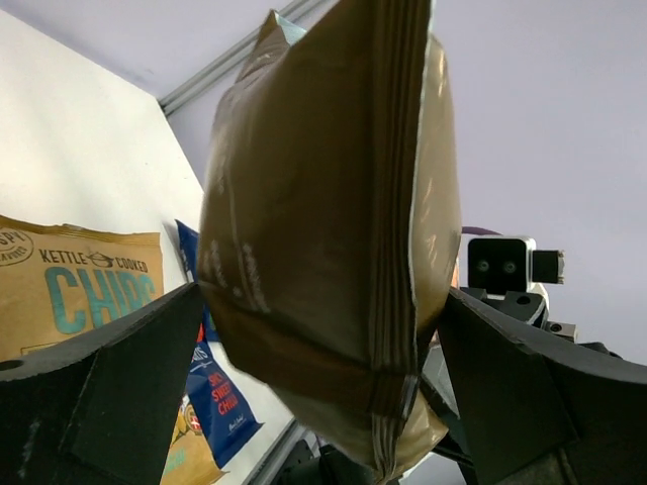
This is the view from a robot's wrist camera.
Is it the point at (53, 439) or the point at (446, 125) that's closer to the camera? The point at (53, 439)
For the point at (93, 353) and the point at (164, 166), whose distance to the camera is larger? The point at (164, 166)
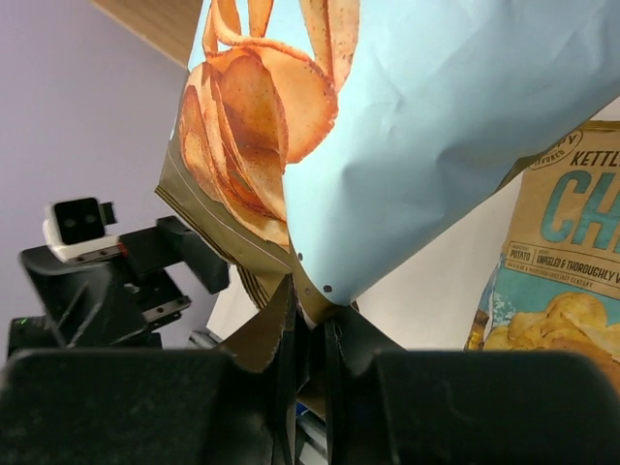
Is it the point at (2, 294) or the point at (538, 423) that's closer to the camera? The point at (538, 423)
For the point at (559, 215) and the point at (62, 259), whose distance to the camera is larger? The point at (62, 259)
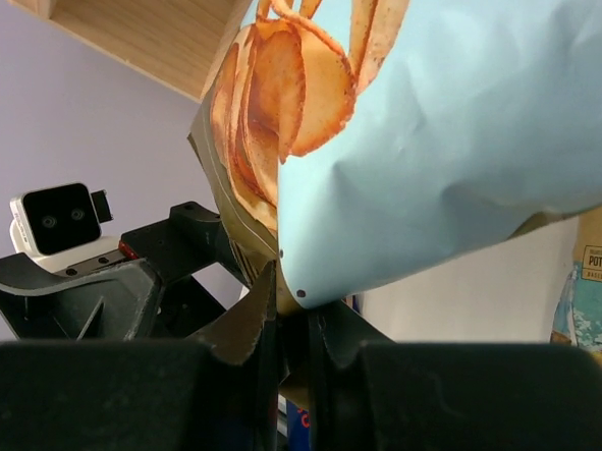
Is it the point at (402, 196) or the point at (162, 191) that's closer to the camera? The point at (402, 196)
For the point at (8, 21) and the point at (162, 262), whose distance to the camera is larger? The point at (8, 21)
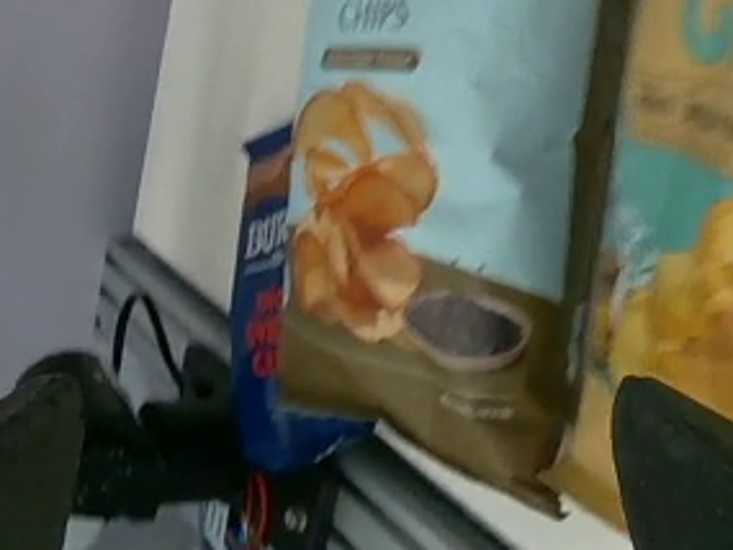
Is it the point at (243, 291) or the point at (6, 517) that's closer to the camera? The point at (6, 517)
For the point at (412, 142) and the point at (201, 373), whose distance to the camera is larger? The point at (201, 373)
